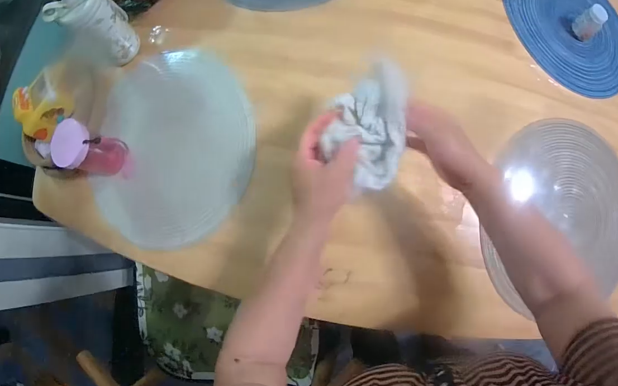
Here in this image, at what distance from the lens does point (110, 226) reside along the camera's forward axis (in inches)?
21.51

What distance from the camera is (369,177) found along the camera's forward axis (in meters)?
0.378

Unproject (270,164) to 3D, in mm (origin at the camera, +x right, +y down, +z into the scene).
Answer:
(-57, -42, 510)

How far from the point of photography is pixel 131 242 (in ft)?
1.774

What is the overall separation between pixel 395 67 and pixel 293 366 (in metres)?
0.737

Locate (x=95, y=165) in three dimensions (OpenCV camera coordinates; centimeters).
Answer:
(-38.9, -4.2, 54.0)

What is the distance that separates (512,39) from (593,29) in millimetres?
191

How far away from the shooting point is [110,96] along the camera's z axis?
21.75 inches

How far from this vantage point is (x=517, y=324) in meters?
0.422

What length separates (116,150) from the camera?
533mm

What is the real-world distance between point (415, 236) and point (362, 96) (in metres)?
0.240

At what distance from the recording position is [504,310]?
439mm

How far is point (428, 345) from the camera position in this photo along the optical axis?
1.384 feet

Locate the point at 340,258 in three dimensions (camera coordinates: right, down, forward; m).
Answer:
(0.045, 0.096, 0.498)

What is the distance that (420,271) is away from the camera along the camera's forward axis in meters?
0.488
